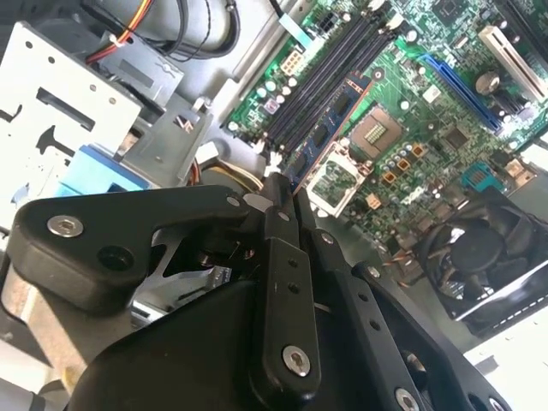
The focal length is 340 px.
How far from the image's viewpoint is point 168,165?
0.212 m

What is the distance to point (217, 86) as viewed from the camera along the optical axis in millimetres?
315

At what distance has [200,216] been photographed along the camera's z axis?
96 millimetres

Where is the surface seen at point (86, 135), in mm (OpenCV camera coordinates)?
(-97, -36, 175)

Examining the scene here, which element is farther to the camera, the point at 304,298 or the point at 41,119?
the point at 41,119

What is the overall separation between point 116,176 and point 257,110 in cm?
16.8

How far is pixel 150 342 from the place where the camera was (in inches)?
2.38

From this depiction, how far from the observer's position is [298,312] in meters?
0.074

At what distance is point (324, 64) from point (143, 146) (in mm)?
169

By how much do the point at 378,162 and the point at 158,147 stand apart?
21.7 cm

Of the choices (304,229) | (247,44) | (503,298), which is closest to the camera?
(304,229)

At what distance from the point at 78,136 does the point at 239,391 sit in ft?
0.540

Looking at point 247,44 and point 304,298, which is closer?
point 304,298

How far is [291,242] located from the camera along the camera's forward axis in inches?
4.10

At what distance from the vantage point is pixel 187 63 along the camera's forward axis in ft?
0.999

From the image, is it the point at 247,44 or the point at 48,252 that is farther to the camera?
the point at 247,44

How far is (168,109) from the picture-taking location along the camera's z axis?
27.4 cm

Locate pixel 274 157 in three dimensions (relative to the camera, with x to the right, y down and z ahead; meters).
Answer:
(0.001, -0.045, 0.322)

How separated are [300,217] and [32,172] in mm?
155

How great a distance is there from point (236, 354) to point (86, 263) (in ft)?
0.111

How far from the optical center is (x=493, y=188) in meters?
0.294

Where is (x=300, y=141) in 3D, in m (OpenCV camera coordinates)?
(0.026, -0.060, 0.324)

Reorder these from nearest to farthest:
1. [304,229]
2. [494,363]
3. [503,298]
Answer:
[304,229], [503,298], [494,363]
